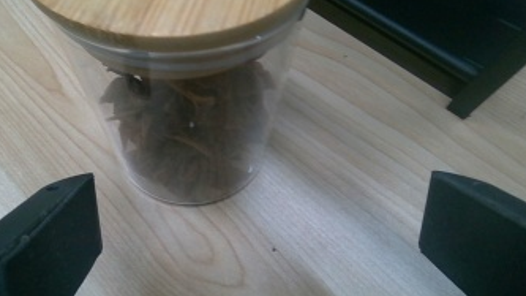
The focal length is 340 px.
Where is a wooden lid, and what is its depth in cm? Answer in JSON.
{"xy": [147, 10], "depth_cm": 6.3}
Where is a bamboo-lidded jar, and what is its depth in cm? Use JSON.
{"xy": [187, 29], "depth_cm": 6.2}
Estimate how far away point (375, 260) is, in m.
0.129
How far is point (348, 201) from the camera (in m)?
0.140
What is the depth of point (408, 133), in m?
0.157
